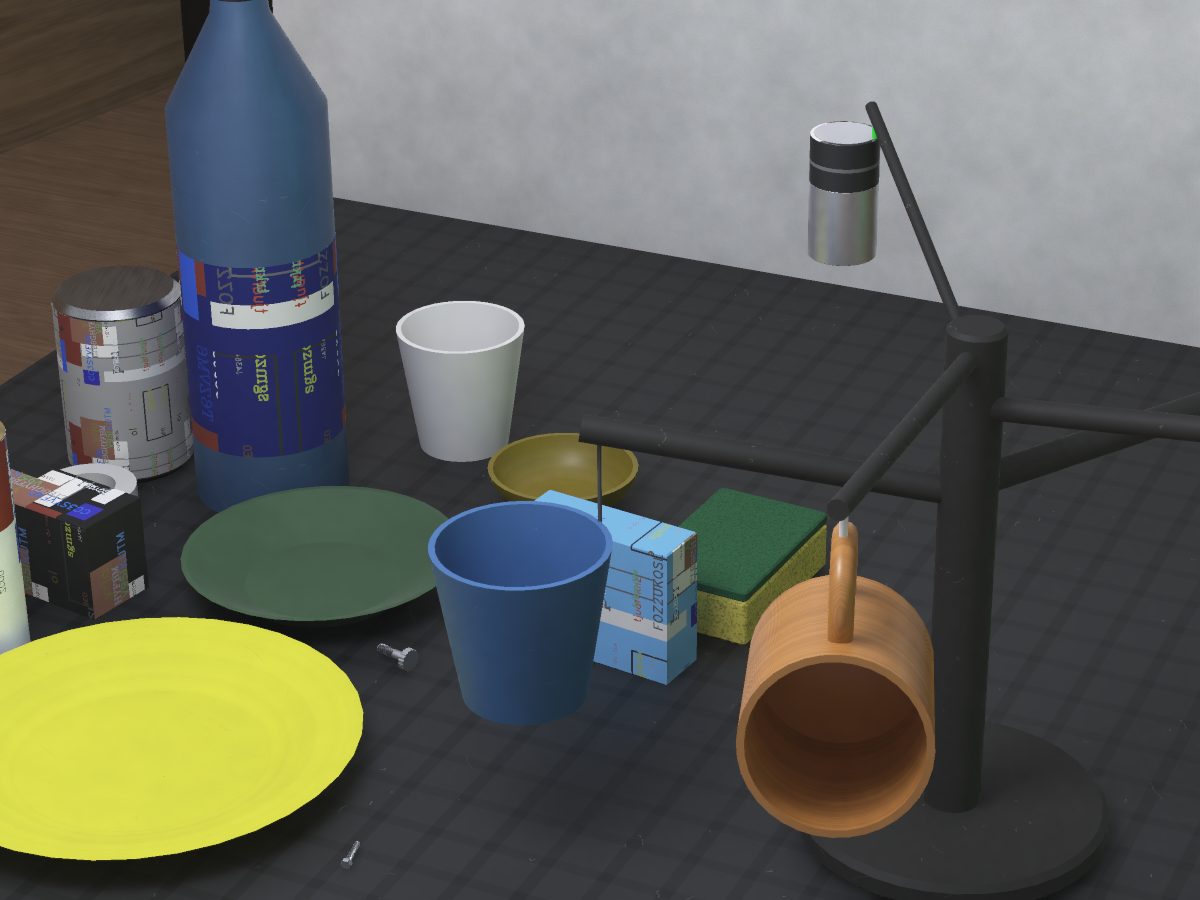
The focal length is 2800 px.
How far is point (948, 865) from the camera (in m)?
1.255
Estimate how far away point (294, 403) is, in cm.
155.7
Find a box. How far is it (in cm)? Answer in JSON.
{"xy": [77, 539], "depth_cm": 146.8}
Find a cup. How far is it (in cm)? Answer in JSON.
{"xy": [461, 376], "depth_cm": 161.3}
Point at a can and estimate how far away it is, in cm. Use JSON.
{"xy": [123, 370], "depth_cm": 159.0}
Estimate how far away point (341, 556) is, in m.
1.538
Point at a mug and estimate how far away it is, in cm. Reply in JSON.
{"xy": [838, 715], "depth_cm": 113.0}
